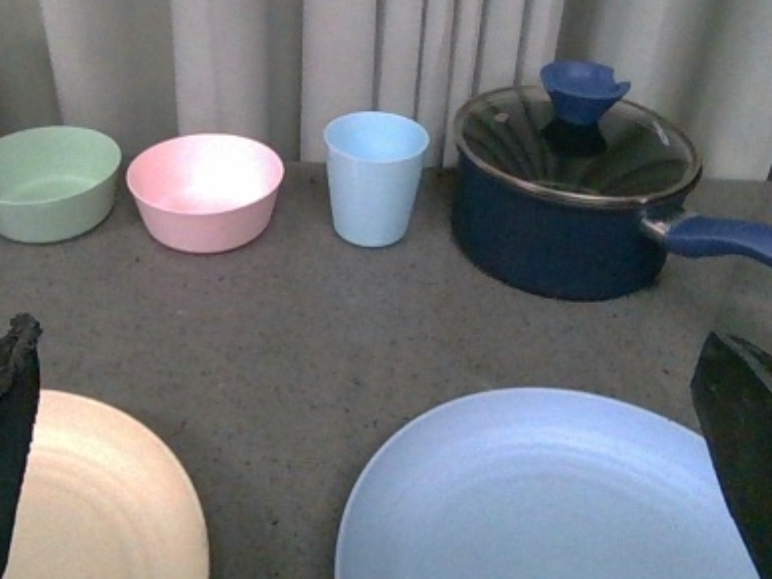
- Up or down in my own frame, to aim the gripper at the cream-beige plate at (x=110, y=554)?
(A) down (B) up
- (A) down
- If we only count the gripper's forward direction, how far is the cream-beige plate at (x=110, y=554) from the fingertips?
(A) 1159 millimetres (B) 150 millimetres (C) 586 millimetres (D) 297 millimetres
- (B) 150 millimetres
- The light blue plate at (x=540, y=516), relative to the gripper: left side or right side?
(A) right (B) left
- (A) right
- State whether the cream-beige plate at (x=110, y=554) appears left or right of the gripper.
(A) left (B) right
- (A) left
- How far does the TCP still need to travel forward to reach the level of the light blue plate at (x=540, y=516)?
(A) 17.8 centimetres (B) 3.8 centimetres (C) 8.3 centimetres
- (A) 17.8 centimetres
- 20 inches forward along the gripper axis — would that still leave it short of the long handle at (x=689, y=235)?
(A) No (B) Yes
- (A) No
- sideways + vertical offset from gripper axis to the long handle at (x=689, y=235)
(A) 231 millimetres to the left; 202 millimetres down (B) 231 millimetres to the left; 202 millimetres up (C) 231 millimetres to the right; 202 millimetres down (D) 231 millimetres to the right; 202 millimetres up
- (C) 231 millimetres to the right; 202 millimetres down
